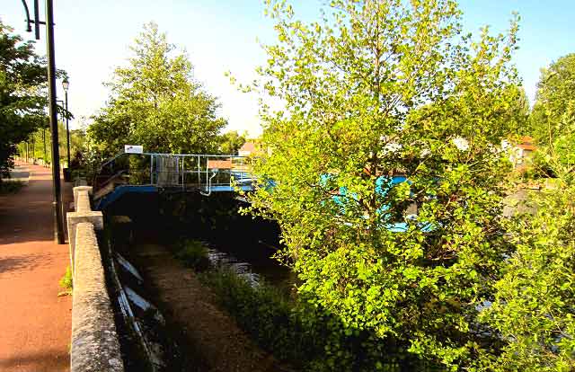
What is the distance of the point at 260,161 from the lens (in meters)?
7.13

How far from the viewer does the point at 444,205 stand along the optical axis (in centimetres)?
589

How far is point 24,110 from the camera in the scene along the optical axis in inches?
427

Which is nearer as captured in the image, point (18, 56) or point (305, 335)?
point (305, 335)

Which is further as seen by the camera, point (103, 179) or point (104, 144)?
point (104, 144)

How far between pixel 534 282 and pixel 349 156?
2795mm

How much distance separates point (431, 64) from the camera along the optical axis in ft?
18.9

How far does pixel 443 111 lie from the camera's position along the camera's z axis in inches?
227

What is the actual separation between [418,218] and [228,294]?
20.2 feet

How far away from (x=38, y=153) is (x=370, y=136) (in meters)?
59.7

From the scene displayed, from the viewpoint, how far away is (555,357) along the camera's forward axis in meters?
3.95

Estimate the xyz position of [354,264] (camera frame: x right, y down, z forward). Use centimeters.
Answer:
(105, 123, 576)

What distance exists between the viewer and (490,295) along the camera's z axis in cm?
586

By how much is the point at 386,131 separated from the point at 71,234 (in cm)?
541

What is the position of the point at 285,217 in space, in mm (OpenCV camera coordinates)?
(-40, 573, 6609)

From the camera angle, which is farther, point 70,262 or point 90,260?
point 70,262

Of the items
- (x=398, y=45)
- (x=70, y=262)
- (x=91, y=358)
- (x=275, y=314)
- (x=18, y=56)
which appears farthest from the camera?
(x=18, y=56)

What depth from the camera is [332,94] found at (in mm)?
6320

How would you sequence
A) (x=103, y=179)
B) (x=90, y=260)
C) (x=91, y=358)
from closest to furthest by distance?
(x=91, y=358), (x=90, y=260), (x=103, y=179)

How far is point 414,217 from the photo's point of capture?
5816 mm

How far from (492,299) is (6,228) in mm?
11867

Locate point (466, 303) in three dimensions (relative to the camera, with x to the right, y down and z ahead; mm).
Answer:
(2891, 1891, 5938)

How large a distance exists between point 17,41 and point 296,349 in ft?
49.2
